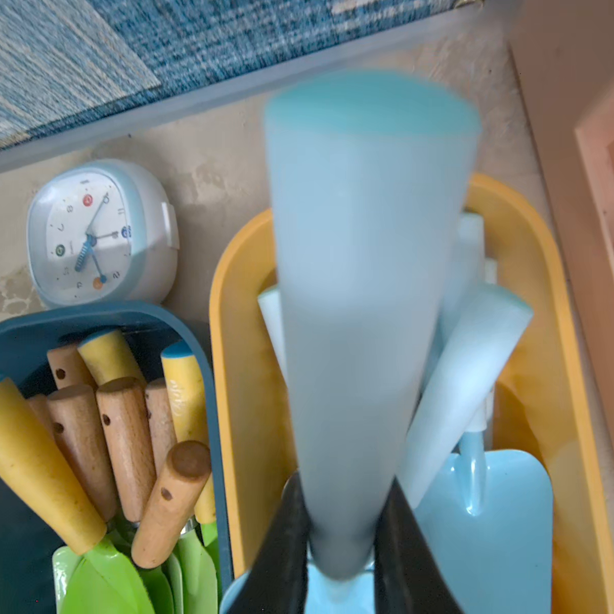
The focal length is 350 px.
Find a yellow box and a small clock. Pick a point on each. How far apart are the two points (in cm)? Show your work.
Yellow box: pixel (542, 423), depth ≈ 17.4 cm
Small clock: pixel (102, 231), depth ≈ 23.3 cm
Difference in the image plane ≈ 28.2 cm
Depth difference = 23.3 − 17.4 = 5.9 cm
Straight-line distance = √(difference in the image plane² + depth difference²) = √(28.2² + 5.9²) = 28.8 cm
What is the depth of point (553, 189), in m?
0.198
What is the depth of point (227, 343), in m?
0.180
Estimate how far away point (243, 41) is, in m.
0.253
